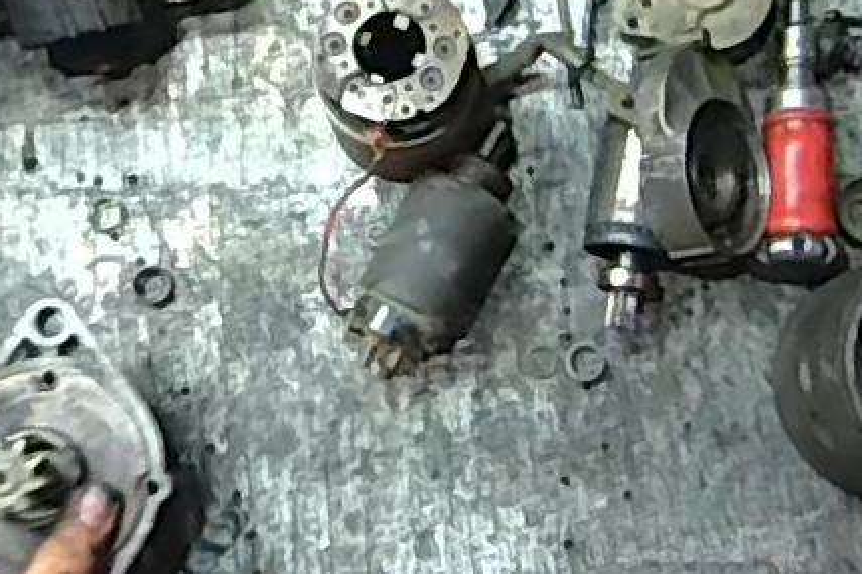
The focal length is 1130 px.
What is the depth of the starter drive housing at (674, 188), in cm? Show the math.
Edge pixels: (637, 58), (637, 325)
Real size ≈ 13.8 cm
Size in pixels = 325 - 58 = 267 px
Depth = focal length · real size / size in pixels = 1130 · 13.8 / 267 = 58.4 cm
